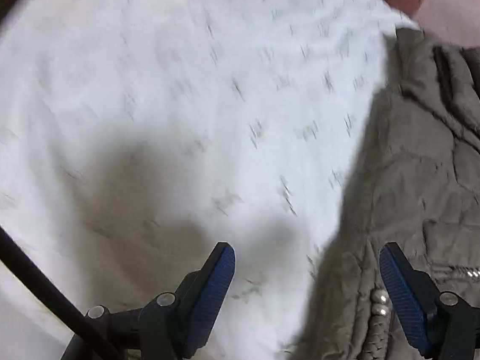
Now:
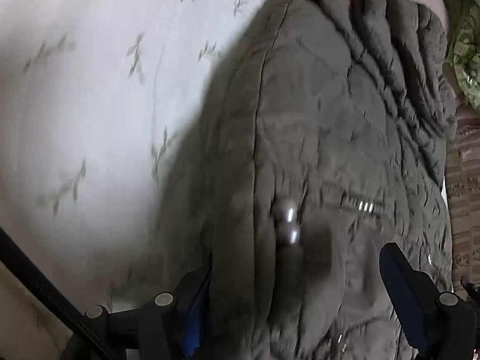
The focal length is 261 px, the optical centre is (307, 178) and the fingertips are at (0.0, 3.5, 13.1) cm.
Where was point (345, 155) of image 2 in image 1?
[452, 236]
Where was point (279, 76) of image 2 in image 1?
[385, 195]
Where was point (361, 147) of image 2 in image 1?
[467, 224]
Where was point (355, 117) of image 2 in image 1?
[463, 197]
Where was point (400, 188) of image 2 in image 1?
out of view
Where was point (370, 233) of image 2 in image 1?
out of view
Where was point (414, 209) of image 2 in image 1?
out of view
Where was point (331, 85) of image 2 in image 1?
[435, 178]
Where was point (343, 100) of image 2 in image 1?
[449, 186]
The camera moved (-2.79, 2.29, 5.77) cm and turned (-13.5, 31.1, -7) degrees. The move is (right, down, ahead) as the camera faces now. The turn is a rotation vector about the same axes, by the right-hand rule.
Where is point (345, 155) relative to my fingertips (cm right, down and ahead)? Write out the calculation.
In image 1: (452, 236)
Lens distortion: too large to triangulate
Depth by eye ≈ 19.1 cm
Right of the camera = (x - centre x) * depth / focal length = (345 - 307) * 19.1 / 261 = 2.8 cm
Down from the camera = (y - centre y) * depth / focal length = (155 - 178) * 19.1 / 261 = -1.7 cm
Offset = (right, down, depth) - fingertips = (2.8, -1.7, 19.1) - (0.0, 3.5, 13.1) = (2.8, -5.2, 6.0) cm
If I closed now, would that point be between the fingertips? no
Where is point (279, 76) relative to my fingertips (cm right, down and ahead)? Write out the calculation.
In image 1: (385, 195)
Lens distortion: too large to triangulate
Depth by eye ≈ 14.9 cm
Right of the camera ≈ -1.7 cm
Down from the camera ≈ -6.1 cm
Offset = (right, down, depth) - fingertips = (-1.7, -6.1, 14.9) - (0.0, 3.5, 13.1) = (-1.7, -9.6, 1.8) cm
If I closed now, would that point be between the fingertips? no
